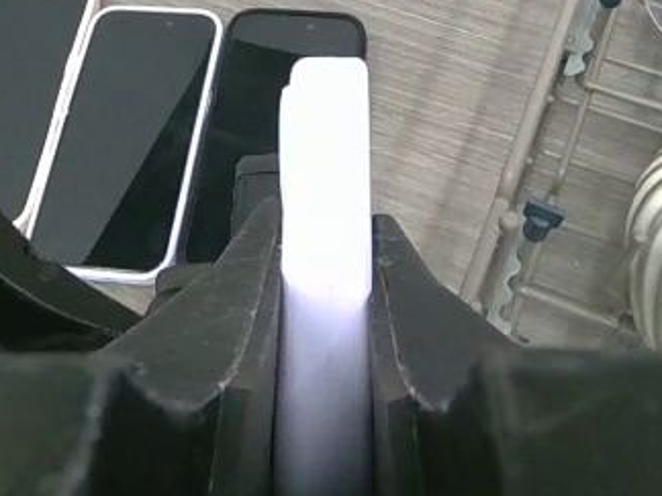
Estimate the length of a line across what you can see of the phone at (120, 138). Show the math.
Physical size: about 7.1 cm
Endpoints: (63, 126), (195, 155)
Size in the image = sqrt((195 - 63)^2 + (155 - 126)^2) = 135 px
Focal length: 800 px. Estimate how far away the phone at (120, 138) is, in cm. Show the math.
Depth = focal length * physical size / size in the image = 800 * 7.1 / 135 = 42.1 cm
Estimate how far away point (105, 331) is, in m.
0.172
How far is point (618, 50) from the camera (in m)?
0.414
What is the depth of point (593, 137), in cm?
39.3
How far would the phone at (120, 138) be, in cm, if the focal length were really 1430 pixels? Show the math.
Depth = focal length * physical size / size in the image = 1430 * 7.1 / 135 = 75.2 cm
